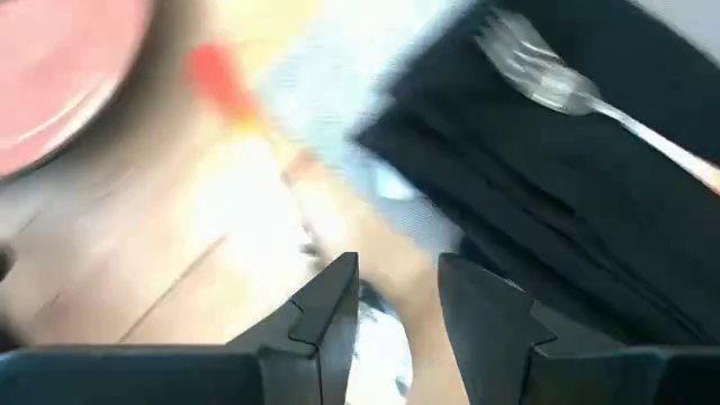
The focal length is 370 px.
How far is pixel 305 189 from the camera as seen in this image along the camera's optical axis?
0.198 metres

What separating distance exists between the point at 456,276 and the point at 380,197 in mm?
110

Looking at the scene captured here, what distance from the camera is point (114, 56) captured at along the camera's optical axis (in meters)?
0.207

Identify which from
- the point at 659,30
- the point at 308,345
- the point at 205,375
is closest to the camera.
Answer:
the point at 205,375

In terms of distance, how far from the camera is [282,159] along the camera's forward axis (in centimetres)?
19.9

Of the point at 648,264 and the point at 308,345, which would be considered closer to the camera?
the point at 308,345

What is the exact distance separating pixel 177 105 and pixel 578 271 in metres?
0.231

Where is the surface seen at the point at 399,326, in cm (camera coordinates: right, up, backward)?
(2.0, -6.4, -19.2)

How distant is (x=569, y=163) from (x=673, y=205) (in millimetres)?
54

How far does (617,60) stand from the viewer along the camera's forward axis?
0.175m

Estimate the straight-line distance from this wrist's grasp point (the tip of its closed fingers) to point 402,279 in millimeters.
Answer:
87

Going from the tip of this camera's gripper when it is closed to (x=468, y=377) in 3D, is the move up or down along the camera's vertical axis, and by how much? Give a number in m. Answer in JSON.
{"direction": "down", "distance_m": 0.020}

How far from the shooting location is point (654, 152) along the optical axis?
17.8cm

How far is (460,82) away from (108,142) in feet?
0.650

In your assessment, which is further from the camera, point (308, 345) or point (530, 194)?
point (530, 194)

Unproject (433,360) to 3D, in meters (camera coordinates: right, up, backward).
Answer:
(0.037, -0.081, -0.192)

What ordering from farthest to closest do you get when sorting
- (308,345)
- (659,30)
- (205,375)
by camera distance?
(659,30) → (308,345) → (205,375)

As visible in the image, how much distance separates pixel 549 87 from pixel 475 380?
15.7 centimetres

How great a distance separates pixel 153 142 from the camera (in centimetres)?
20.5

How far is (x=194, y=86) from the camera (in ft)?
0.665

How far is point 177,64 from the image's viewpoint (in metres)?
0.204

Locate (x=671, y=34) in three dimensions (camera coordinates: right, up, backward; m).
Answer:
(0.150, 0.083, -0.175)

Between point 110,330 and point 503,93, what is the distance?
251mm

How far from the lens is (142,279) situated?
0.205 meters

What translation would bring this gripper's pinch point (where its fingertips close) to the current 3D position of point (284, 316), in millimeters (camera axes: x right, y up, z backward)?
(-24, -1, 44)

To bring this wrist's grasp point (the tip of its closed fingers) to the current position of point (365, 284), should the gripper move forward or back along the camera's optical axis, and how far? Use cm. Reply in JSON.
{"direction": "forward", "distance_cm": 8.6}
